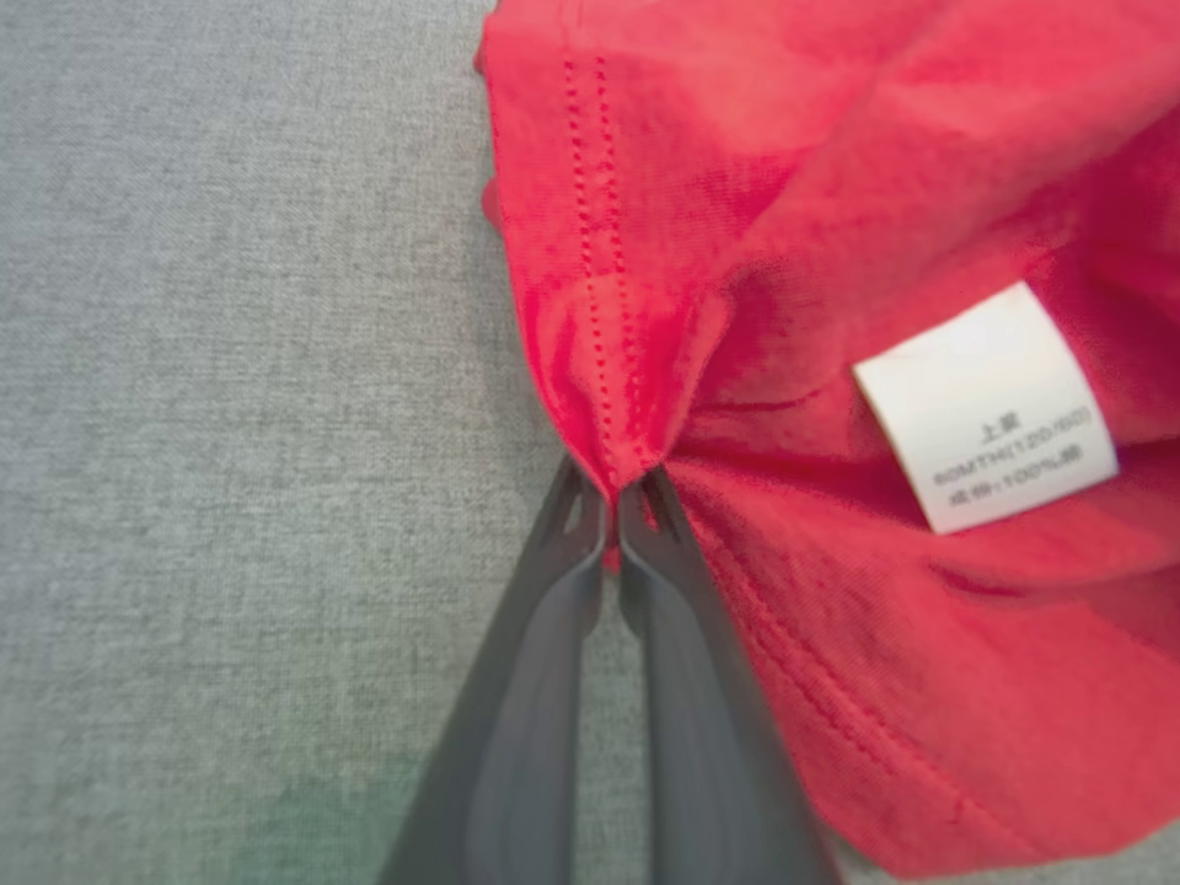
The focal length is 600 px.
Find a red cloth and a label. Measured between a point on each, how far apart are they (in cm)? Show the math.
Red cloth: at (1020, 106), depth ≈ 7.6 cm
Label: at (977, 389), depth ≈ 8.6 cm
Difference in the image plane ≈ 3.6 cm
Depth difference = 8.6 − 7.6 = 1.0 cm
Straight-line distance = √(difference in the image plane² + depth difference²) = √(3.6² + 1.0²) = 3.7 cm
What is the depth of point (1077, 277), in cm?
8.6
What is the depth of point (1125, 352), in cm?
8.4
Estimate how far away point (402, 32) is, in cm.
16.0
